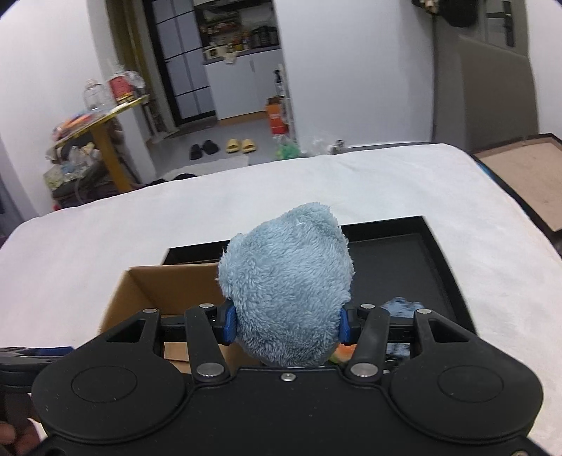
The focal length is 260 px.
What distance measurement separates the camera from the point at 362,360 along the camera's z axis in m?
0.066

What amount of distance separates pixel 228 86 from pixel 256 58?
40.1cm

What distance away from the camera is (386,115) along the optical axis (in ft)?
4.521

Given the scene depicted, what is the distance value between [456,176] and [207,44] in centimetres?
292.9

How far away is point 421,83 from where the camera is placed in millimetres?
1220

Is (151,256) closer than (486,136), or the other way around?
(151,256)

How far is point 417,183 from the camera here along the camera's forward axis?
0.474 m

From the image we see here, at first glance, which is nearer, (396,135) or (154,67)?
(396,135)

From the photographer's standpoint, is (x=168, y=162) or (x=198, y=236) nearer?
(x=198, y=236)

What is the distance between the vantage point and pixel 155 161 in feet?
7.014

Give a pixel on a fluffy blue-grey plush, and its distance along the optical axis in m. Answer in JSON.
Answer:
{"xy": [286, 280], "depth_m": 0.114}

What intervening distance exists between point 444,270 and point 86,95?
148.8cm

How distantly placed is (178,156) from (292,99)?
123.0 cm

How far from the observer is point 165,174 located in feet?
5.852

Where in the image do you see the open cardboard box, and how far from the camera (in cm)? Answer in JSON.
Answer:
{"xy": [167, 288], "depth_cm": 27.4}

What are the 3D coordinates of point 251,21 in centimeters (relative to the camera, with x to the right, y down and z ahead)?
(-36.8, -227.2, 214.5)

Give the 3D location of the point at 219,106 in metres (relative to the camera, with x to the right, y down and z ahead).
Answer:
(-0.672, -1.274, 2.403)

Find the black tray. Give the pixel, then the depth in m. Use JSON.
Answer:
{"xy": [414, 253], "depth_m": 0.338}

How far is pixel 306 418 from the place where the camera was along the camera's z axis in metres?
0.046

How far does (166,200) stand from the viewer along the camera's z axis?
60.1 cm
